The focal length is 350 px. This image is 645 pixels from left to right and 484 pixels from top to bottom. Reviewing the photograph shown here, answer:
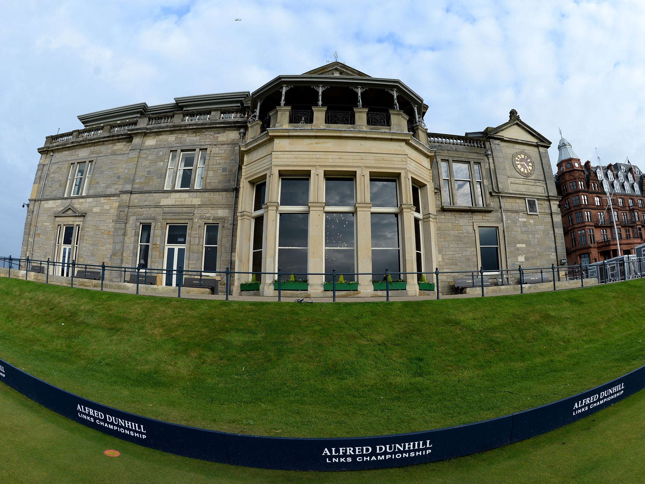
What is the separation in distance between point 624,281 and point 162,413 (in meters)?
18.7

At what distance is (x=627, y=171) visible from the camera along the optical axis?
64.4m

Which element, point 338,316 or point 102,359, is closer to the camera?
point 102,359

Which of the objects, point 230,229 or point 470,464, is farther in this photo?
point 230,229

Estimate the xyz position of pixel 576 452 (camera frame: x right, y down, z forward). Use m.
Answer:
(3.76, 3.12, 5.16)

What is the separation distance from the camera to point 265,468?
5086 millimetres

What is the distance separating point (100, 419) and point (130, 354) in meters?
3.12

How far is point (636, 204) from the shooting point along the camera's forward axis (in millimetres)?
60438

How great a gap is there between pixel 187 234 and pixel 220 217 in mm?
2139

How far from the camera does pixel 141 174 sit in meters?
21.4

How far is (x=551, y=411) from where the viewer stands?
5867 mm

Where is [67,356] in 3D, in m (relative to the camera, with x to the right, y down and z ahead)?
(-6.40, 2.89, 8.76)

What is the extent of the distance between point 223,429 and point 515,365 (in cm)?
676

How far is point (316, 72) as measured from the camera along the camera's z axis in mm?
19484

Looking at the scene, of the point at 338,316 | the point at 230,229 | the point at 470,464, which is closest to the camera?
the point at 470,464

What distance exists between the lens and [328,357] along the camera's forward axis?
336 inches

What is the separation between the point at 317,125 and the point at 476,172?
454 inches

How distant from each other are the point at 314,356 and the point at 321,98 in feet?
43.3

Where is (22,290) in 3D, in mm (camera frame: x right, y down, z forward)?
(-11448, 1847, 13312)

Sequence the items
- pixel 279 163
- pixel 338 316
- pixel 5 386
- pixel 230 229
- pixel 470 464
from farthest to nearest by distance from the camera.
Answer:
pixel 230 229
pixel 279 163
pixel 338 316
pixel 5 386
pixel 470 464

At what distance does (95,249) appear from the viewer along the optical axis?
69.6 ft

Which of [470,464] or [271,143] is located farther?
[271,143]

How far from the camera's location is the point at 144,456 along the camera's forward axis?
207 inches
